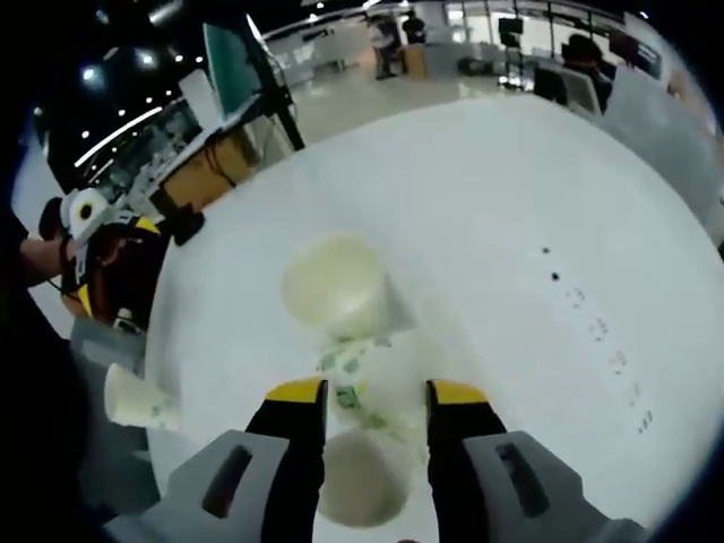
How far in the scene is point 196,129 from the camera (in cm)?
371.3

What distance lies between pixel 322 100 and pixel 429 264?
5.00 meters

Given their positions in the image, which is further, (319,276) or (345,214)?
(345,214)

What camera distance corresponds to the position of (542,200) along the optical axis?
0.827ft

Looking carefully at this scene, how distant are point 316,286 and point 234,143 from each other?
1.82 m

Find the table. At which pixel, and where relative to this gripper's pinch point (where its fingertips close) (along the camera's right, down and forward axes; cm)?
[509, 204], offset (16.0, -14.5, 13.3)

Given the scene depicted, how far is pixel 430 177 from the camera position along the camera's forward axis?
1.049ft

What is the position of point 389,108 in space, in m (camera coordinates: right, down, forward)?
(0.216, -2.329, 2.754)

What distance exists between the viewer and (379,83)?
12.662 ft

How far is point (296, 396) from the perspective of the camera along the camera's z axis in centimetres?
9.1

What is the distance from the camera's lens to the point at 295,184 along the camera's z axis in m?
0.39

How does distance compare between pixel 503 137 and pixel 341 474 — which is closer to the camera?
pixel 341 474

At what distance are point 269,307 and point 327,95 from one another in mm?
5259

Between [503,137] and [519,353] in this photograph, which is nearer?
[519,353]

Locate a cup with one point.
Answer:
(360, 475)

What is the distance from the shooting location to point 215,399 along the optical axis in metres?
0.20

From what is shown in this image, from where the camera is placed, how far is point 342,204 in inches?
12.80

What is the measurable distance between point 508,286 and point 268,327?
9.77 inches

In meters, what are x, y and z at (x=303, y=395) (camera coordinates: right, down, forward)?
(-0.031, 0.052, 0.092)
